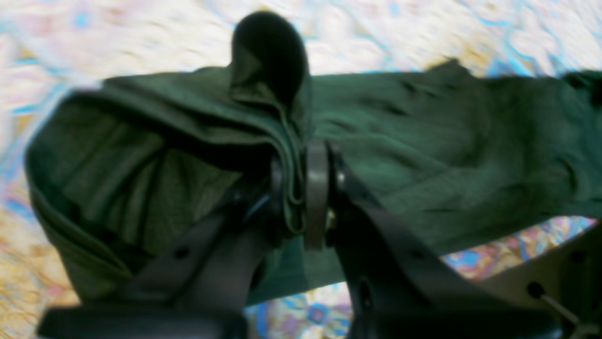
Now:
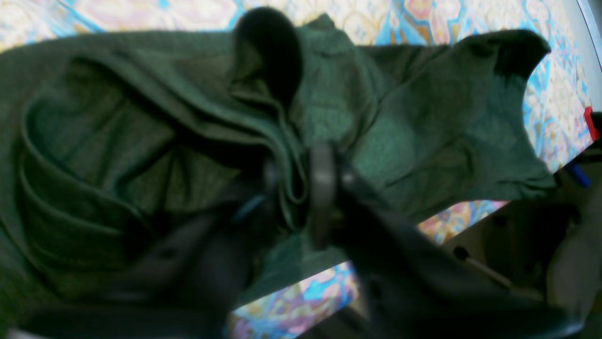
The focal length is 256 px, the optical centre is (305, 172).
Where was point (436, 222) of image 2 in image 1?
[537, 235]
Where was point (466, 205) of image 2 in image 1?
[568, 224]
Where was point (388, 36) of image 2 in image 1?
[497, 70]
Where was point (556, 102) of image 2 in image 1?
out of view
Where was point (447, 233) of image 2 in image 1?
[548, 248]
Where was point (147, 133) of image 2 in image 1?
[342, 139]
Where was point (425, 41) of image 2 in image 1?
[531, 72]
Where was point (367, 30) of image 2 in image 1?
[480, 66]
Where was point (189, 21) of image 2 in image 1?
[355, 64]
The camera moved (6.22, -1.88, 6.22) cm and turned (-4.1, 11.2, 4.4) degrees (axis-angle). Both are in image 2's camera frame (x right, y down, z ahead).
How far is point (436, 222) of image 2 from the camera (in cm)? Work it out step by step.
In image 1: (537, 235)
Lens distortion: small
With the camera's turn undone = (537, 235) rotated by (4.1, -11.2, -4.4) degrees = (460, 195)
Parallax in y = 195 - 222 = -27 px
Pixels from centre = 195 - 172 = 23 px
Depth = (focal length * move down - pixels from centre * move ahead) / parallax = (256 * (-1.88) - 23 * 6.22) / (-27) = (-481.28 - 143.06) / (-27) = -624.34 / (-27) = 23.1 cm
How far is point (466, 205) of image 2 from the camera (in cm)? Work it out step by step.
In image 1: (568, 224)
Lens distortion: small
With the camera's turn undone = (568, 224) rotated by (4.1, -11.2, -4.4) degrees = (482, 183)
Parallax in y = 183 - 205 = -22 px
Pixels from centre = 183 - 172 = 11 px
Depth = (focal length * move down - pixels from centre * move ahead) / parallax = (256 * (-1.88) - 11 * 6.22) / (-22) = (-481.28 - 68.42) / (-22) = -549.7 / (-22) = 25.0 cm
